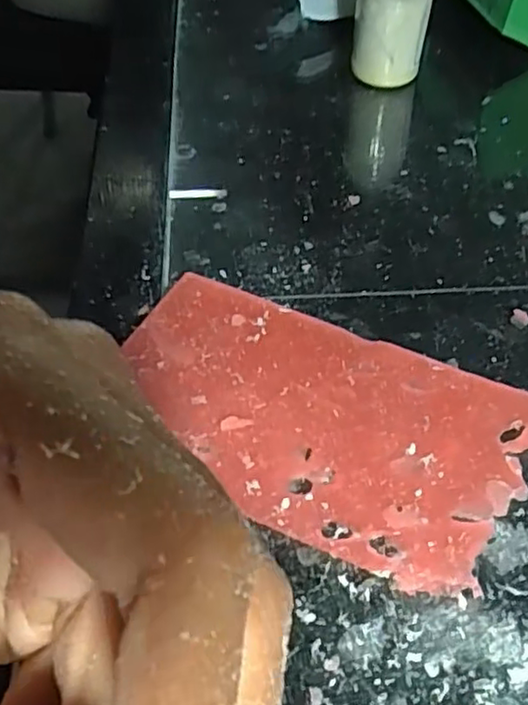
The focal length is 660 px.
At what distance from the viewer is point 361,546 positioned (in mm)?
179

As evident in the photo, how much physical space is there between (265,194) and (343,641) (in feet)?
0.598

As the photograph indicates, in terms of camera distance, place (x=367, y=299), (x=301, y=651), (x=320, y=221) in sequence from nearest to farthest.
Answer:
(x=301, y=651) → (x=367, y=299) → (x=320, y=221)

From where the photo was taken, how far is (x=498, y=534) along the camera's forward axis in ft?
0.593

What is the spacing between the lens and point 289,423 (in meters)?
0.204

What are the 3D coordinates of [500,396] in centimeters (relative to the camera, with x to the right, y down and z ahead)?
(7.6, 1.4, 20.7)

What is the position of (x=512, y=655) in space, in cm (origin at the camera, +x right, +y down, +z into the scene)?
(6.3, 7.7, 16.1)

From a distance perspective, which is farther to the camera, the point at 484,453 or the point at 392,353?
the point at 392,353

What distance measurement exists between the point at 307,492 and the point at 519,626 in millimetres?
67

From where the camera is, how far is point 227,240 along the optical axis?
26.4 centimetres

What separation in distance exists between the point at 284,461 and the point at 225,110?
190 millimetres

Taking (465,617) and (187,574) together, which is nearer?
(187,574)

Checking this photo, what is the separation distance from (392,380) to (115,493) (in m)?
0.151

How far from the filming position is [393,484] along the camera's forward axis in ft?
0.621

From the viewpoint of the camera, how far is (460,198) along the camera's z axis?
0.277 meters

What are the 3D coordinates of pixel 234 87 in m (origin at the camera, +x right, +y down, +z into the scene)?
(-0.014, -0.128, 0.332)

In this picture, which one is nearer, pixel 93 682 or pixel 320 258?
pixel 93 682

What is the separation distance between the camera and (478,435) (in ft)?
0.653

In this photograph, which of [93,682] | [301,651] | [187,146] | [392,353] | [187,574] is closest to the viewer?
[187,574]

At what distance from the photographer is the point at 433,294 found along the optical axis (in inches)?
9.60

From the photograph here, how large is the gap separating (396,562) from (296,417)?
0.177ft

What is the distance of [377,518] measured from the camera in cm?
18.3
